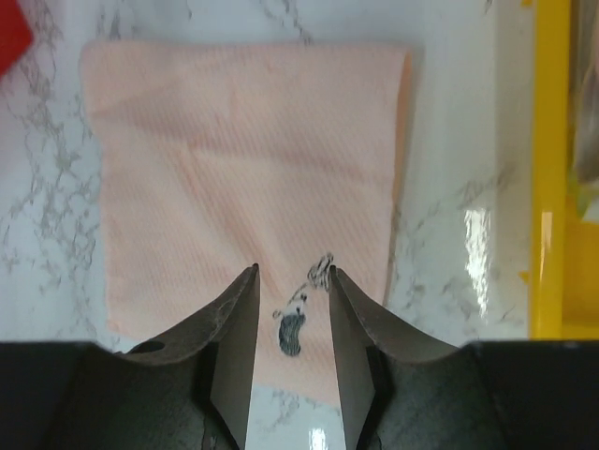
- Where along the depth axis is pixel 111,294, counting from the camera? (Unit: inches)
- about 13.5 in
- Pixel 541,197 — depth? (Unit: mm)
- about 161 mm
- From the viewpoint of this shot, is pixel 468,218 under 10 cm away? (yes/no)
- no
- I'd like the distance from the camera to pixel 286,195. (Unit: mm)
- about 268 mm
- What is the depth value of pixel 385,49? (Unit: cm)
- about 23.1 cm
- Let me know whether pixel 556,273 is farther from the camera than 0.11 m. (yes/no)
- yes
